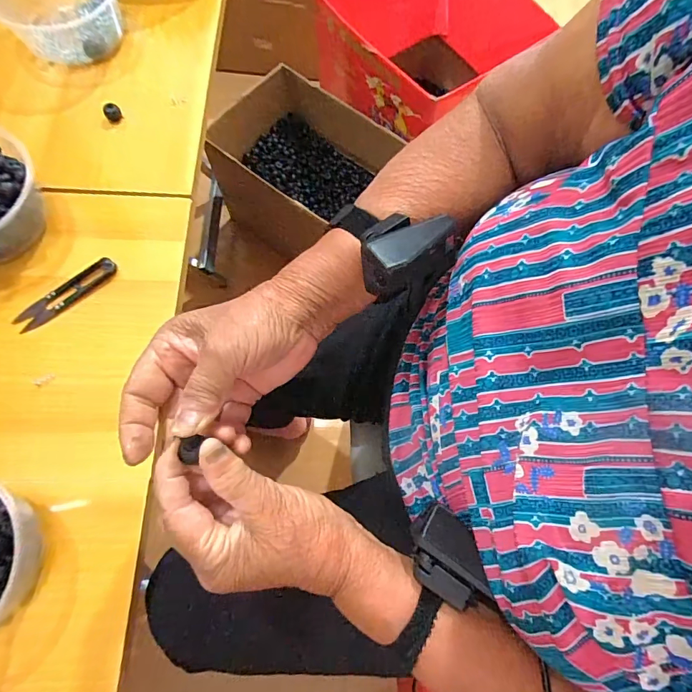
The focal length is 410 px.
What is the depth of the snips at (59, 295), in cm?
39.6
